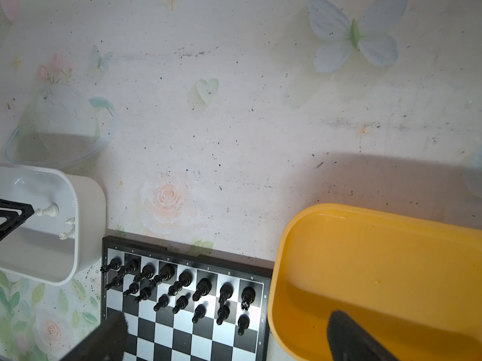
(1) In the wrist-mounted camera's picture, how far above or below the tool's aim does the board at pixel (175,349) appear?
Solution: Down: 0.251 meters.
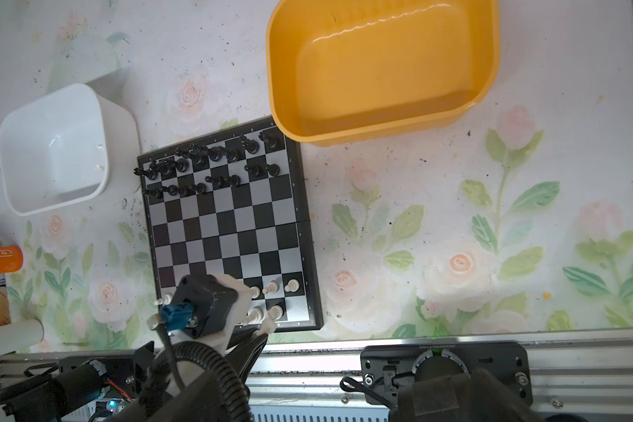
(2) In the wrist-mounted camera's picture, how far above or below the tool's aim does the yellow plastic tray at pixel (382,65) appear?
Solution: Up: 0.124 meters.
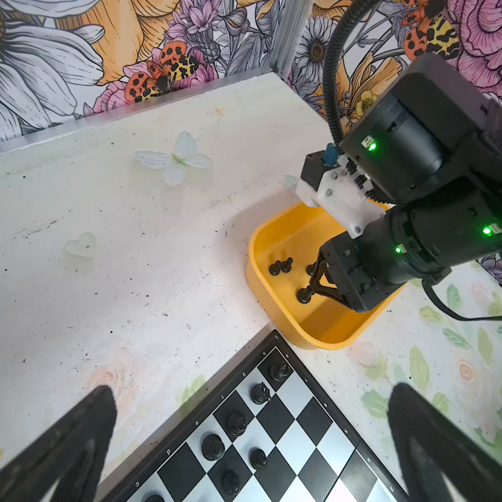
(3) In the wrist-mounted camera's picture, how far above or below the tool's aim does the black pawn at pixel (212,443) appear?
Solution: Down: 0.193 meters.
